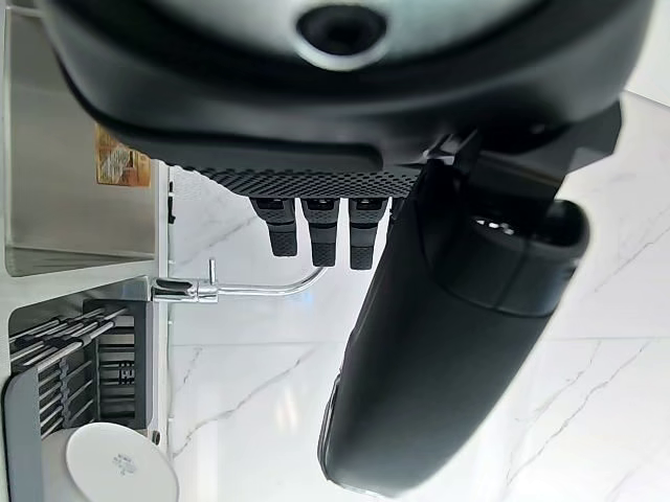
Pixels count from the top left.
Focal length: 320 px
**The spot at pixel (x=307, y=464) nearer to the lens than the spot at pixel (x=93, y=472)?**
no

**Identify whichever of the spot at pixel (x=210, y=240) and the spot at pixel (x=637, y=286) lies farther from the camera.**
spot at pixel (x=637, y=286)

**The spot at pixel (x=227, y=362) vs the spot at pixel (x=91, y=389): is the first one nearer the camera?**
no

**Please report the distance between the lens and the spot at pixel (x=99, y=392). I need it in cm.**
46.1

